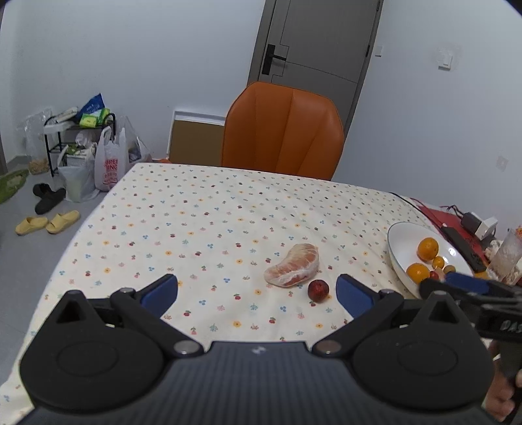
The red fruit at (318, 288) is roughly 2.5 cm across.
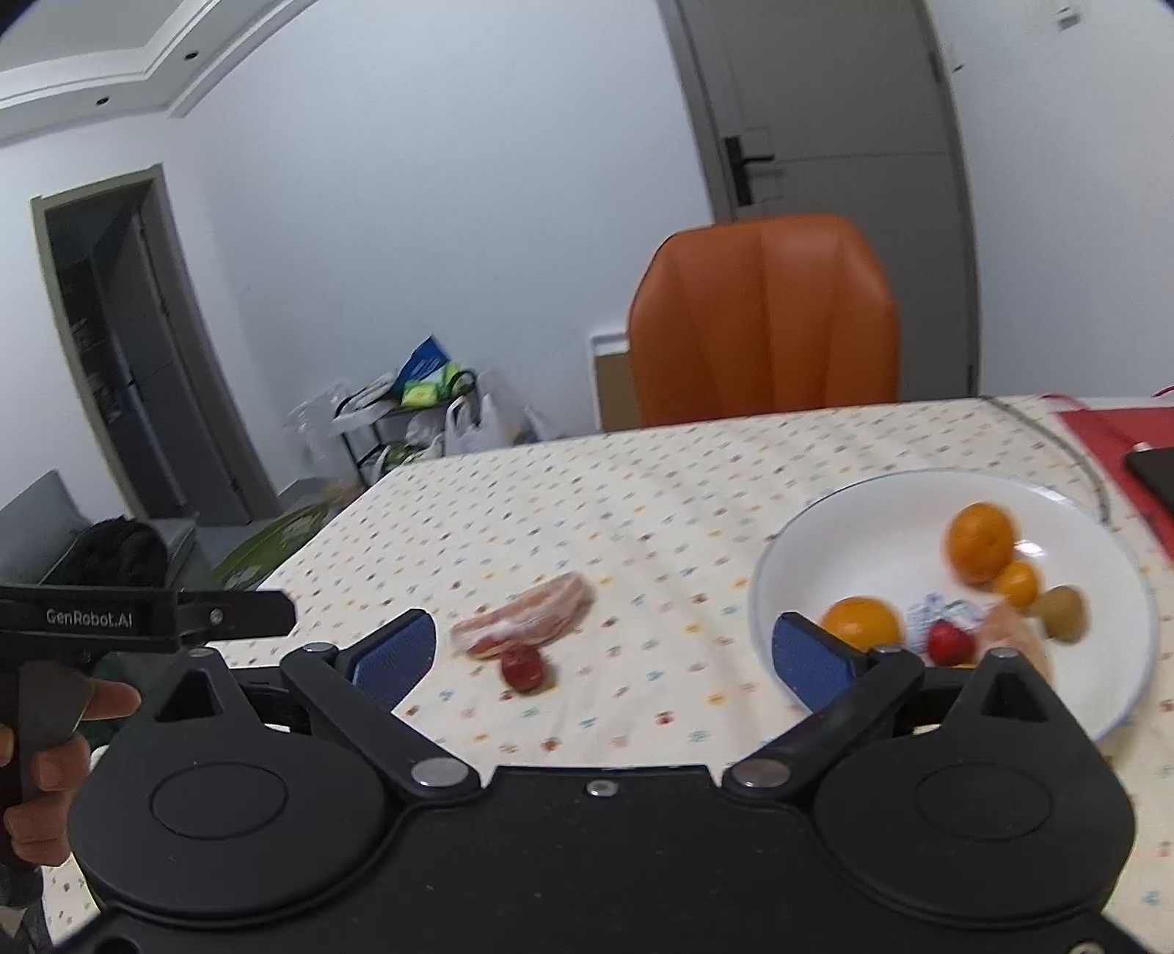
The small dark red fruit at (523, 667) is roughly 2.4 cm across.
